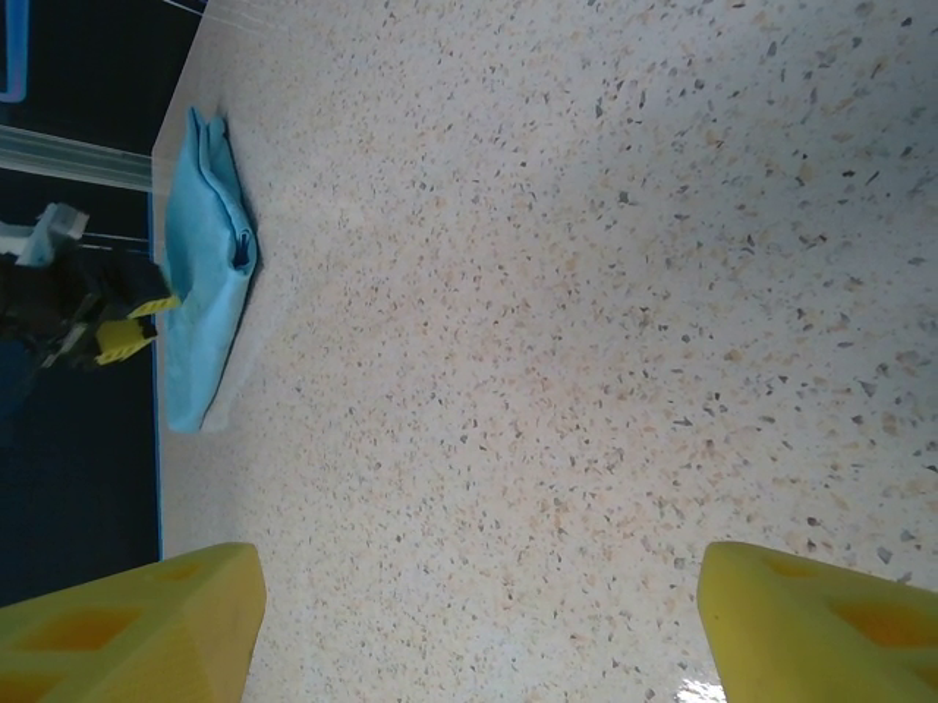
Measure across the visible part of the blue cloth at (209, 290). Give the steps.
Physical span ≈ 26.0 cm
Endpoints: (205, 411), (215, 117)
Apparent span = √((215 − 205)² + (411 − 117)²) = 294 px
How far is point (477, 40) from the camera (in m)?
0.227
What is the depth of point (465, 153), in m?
0.232
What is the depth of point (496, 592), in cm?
21.3
